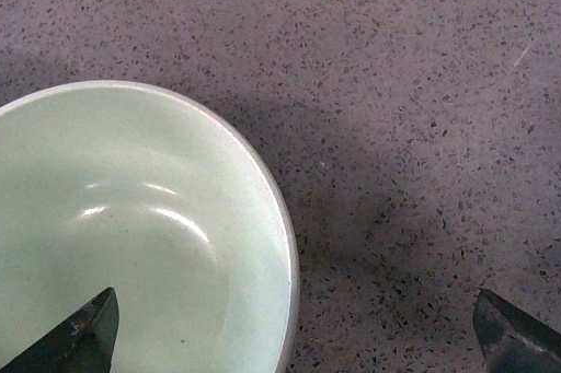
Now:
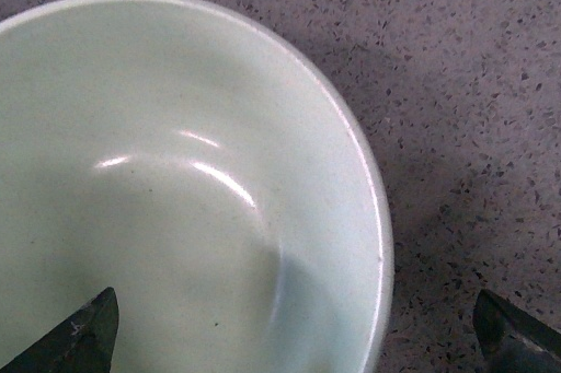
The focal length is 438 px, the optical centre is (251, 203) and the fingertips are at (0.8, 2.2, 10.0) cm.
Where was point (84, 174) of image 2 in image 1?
[71, 219]
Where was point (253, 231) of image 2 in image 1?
[211, 262]
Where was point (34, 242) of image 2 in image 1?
[29, 278]
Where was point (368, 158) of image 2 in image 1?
[281, 203]
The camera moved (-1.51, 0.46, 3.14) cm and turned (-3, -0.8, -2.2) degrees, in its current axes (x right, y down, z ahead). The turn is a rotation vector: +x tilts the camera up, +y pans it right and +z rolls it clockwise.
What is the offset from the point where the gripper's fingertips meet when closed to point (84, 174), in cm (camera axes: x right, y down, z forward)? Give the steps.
Match in image 1: (71, 219)
Lens distortion: small
Corrected for the turn = (71, 219) rotated by (3, 0.8, 2.2) degrees = (78, 189)
Shift in y = 189 - 174 = 15 px
Pixels from centre = 189 - 203 = -14 px
Depth = (focal length · move down - pixels from centre · move ahead) / shift = (438 · 0.46 - (-14) · 3.14) / 15 = (201.48 - (-43.96)) / 15 = 245.44 / 15 = 16.4 cm
Right of the camera = (x - centre x) · depth / focal length = (84 - 251) · 16.4 / 438 = -6.3 cm
Down from the camera = (y - centre y) · depth / focal length = (174 - 203) · 16.4 / 438 = -1.1 cm
Offset = (right, down, depth) - fingertips = (-6.3, -1.1, 16.4) - (0.8, 2.2, 10.0) = (-7.1, -3.3, 6.4) cm
Between the fingers? no
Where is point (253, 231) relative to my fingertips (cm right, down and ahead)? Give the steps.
Match in image 1: (211, 262)
Lens distortion: small
Corrected for the turn = (211, 262) rotated by (3, 0.8, 2.2) degrees = (216, 237)
Shift in x = 216 - 253 = -37 px
Pixels from centre = 216 - 251 = -35 px
Depth = (focal length · move right - pixels from centre · move ahead) / shift = (438 · (-1.51) - (-35) · 3.14) / (-37) = (-661.38 - (-109.9)) / (-37) = -551.48 / (-37) = 14.9 cm
Right of the camera = (x - centre x) · depth / focal length = (253 - 251) · 14.9 / 438 = 0.1 cm
Down from the camera = (y - centre y) · depth / focal length = (231 - 203) · 14.9 / 438 = 1.0 cm
Offset = (right, down, depth) - fingertips = (0.1, 1.0, 14.9) - (0.8, 2.2, 10.0) = (-0.7, -1.2, 4.9) cm
Between the fingers? no
